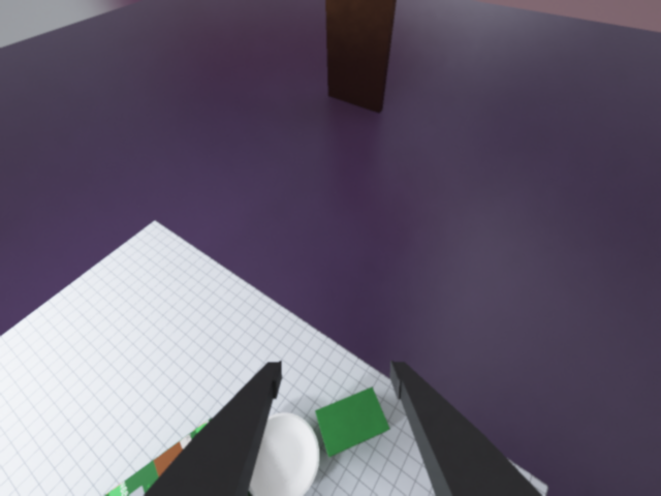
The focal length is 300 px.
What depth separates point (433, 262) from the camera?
4.536 feet

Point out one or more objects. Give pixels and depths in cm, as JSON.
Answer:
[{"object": "block", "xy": [351, 421], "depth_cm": 34.9}, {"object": "bowl", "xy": [285, 458], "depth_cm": 36.5}]

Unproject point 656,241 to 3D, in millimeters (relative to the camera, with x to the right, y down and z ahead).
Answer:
(1557, -32, 1428)

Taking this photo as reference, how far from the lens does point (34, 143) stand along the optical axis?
78.52 inches

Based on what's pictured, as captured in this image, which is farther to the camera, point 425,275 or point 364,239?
point 364,239

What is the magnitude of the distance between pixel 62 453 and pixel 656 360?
1.727 metres

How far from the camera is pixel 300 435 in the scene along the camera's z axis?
377 millimetres

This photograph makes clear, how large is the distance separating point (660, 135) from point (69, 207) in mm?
3573

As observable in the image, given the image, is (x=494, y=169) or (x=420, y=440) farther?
(x=494, y=169)

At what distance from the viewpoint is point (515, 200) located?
1.599 meters

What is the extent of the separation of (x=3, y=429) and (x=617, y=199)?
2.342 metres

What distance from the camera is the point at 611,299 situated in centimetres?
126.0

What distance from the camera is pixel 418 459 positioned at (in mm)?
365

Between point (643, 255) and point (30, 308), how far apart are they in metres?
2.756

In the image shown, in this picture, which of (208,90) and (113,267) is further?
(208,90)

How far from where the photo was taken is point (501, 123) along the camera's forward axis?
79.32 inches

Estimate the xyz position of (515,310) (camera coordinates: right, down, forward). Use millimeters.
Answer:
(769, 259, 1239)

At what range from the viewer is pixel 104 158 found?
1.883 meters
